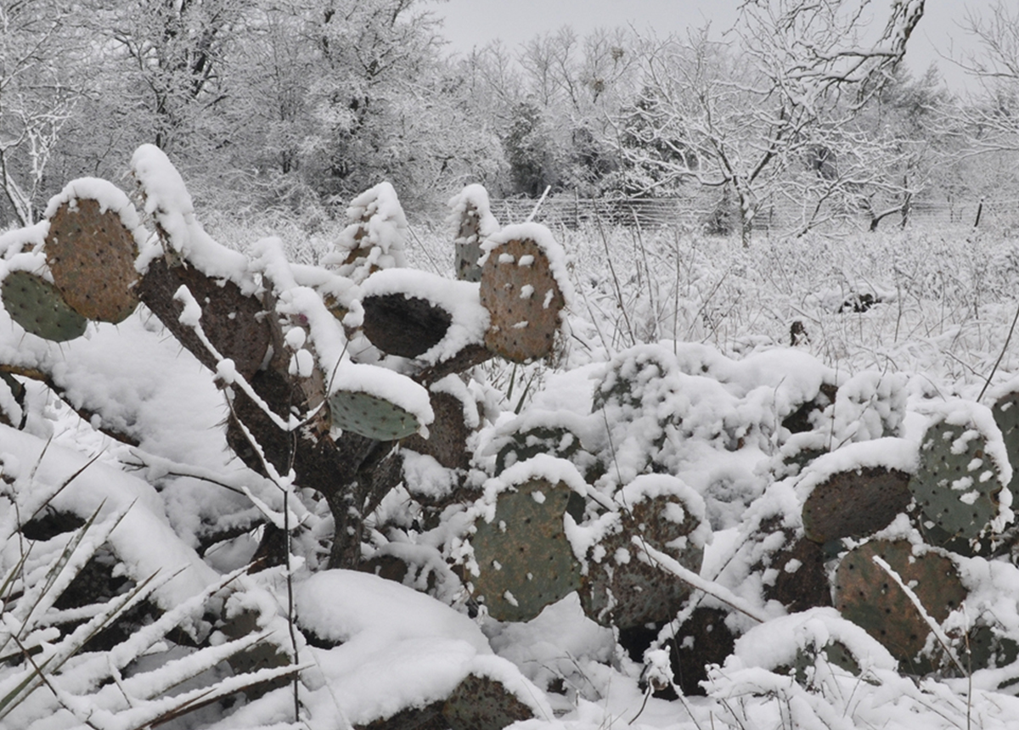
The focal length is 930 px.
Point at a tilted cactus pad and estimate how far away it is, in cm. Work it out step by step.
Position in the image: (637, 572)
Opposite edges: (608, 623), (682, 485)
Size in pixels = √((682 − 608)² + (623 − 485)²) = 157 px
Physical size ≈ 25.8 cm
Depth = focal length × physical size / size in pixels = 930 × 25.8 / 157 = 152.8 cm
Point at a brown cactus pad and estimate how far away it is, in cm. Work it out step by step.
Position in the image: (520, 300)
Opposite edges: (515, 240), (526, 360)
Size in pixels = √((526 − 515)² + (360 − 240)²) = 121 px
Physical size ≈ 19.5 cm
Depth = focal length × physical size / size in pixels = 930 × 19.5 / 121 = 149.9 cm
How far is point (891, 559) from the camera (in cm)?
152.9
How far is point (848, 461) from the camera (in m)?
1.52
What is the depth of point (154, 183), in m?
1.48
